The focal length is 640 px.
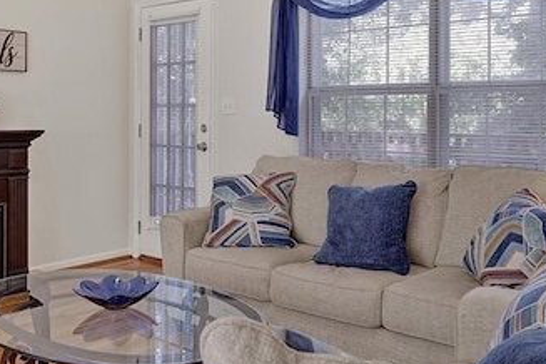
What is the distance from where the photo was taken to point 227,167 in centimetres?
470

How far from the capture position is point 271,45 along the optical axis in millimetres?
4283

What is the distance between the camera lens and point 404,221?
3.11m

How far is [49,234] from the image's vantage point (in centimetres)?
499

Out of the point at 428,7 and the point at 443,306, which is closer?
the point at 443,306

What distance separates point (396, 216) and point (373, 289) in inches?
18.6

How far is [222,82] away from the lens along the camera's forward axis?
185 inches

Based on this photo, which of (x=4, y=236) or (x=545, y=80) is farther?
(x=4, y=236)

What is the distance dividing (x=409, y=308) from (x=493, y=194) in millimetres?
741

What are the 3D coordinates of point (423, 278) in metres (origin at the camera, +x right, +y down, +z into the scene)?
(0.66, 0.41, 2.82)

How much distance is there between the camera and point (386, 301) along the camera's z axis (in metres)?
2.72

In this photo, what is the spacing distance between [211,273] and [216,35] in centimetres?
208

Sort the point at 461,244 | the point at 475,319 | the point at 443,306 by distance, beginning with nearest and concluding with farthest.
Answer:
the point at 475,319 < the point at 443,306 < the point at 461,244

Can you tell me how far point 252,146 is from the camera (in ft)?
15.0

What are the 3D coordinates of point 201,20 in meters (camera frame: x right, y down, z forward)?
(-0.55, -1.23, 4.84)

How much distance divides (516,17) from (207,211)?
2003mm

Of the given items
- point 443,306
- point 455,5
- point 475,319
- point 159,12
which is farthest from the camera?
point 159,12

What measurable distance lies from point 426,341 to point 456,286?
257 millimetres

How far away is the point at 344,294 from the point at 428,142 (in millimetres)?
1344

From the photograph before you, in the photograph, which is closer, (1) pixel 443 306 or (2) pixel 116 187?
(1) pixel 443 306

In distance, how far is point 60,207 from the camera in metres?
5.05

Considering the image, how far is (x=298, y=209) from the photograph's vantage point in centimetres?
363

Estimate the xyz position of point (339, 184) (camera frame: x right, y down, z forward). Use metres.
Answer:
(0.37, 0.01, 3.53)
